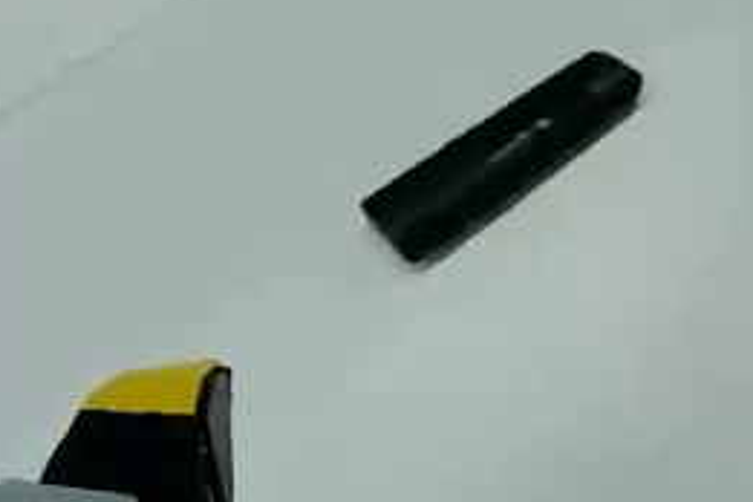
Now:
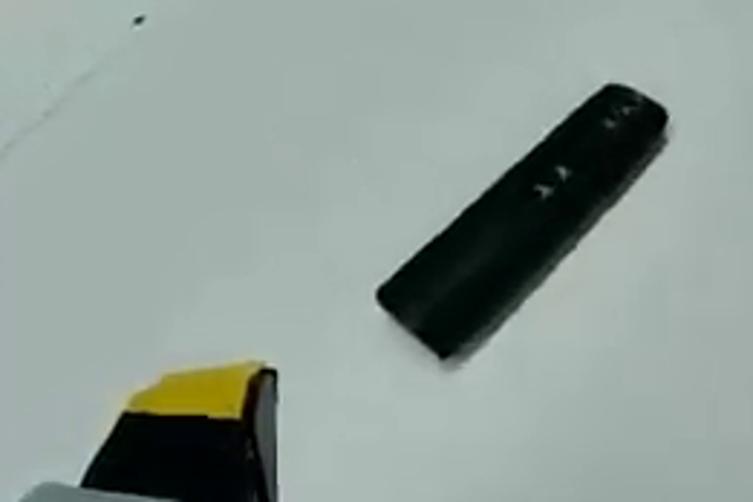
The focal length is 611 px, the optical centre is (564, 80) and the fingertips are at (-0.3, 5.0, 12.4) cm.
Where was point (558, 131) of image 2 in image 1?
[542, 86]
